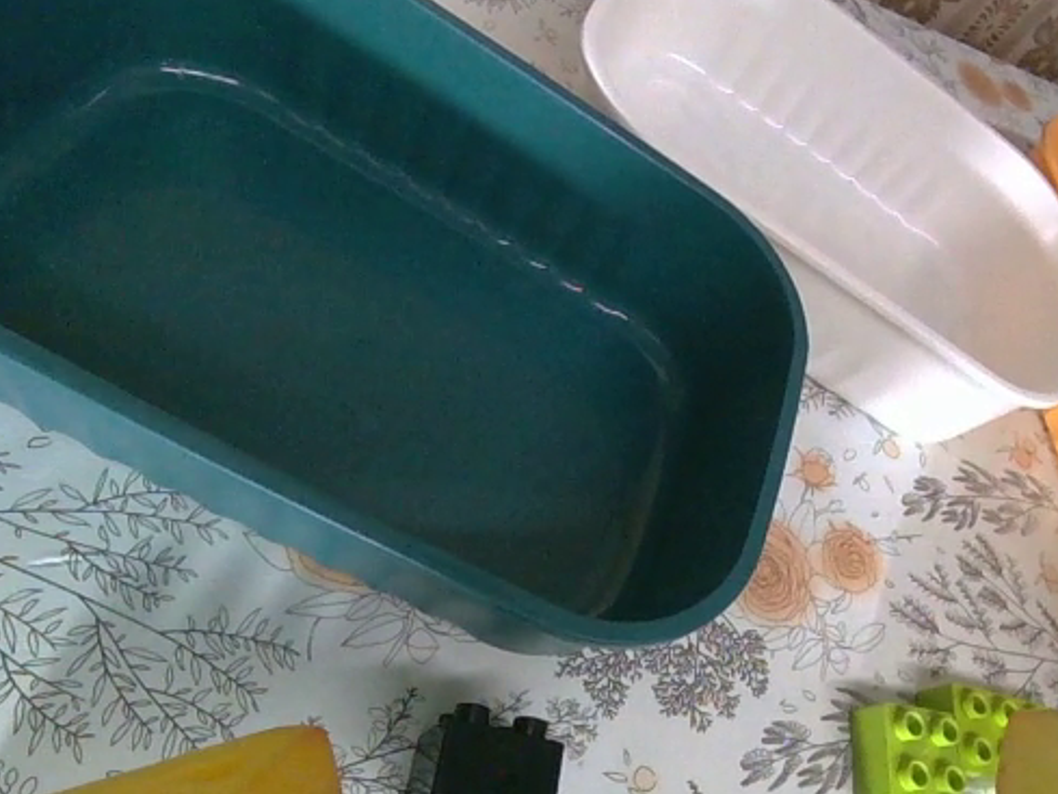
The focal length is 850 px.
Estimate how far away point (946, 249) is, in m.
0.445
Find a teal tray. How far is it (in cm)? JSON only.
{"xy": [295, 247], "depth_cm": 27.2}
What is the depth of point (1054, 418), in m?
0.426
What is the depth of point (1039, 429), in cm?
43.4
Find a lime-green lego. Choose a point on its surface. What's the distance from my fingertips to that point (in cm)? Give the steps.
Where the fingertips would meet: pixel (668, 761), depth ≈ 9.4 cm
Lime-green lego: pixel (901, 743), depth ≈ 28.3 cm
Forward = object depth - fingertip depth = 28.3 - 9.4 = 18.9 cm
Right of the fingertips ≈ 8.2 cm
Down from the fingertips ≈ 6.3 cm
Total distance = √(forward² + right² + down²) = √(18.9² + 8.2² + 6.3²) = 21.5 cm
